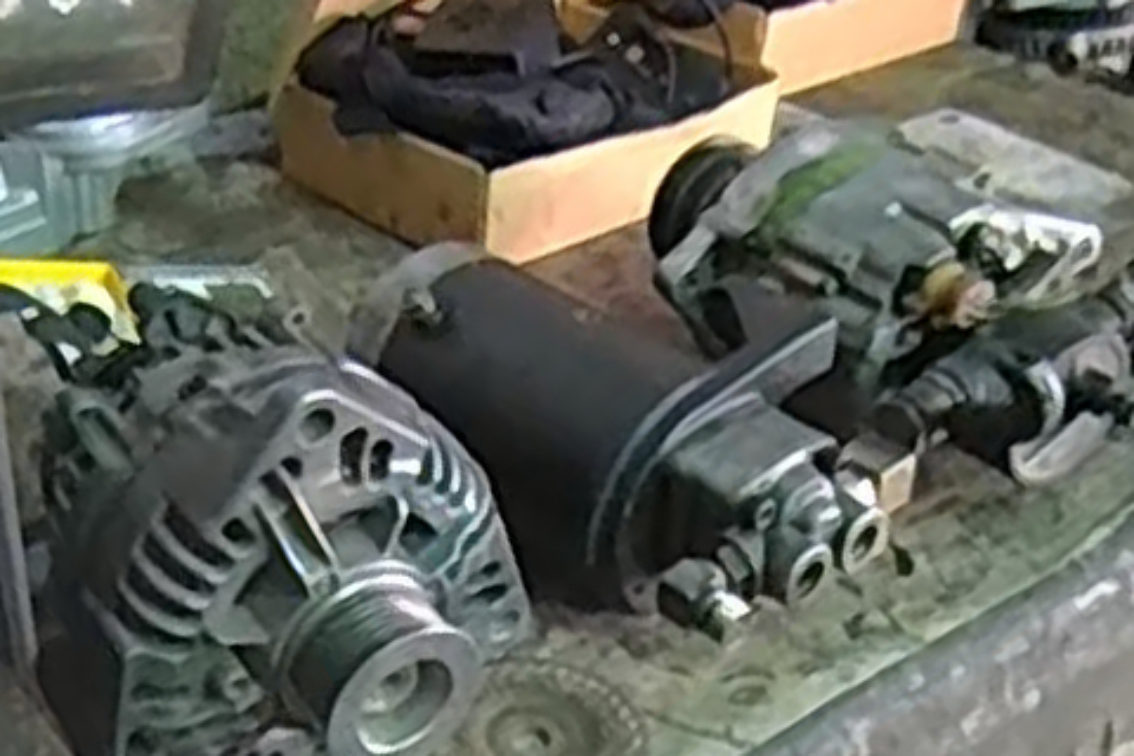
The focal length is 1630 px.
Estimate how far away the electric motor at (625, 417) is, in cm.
73.1
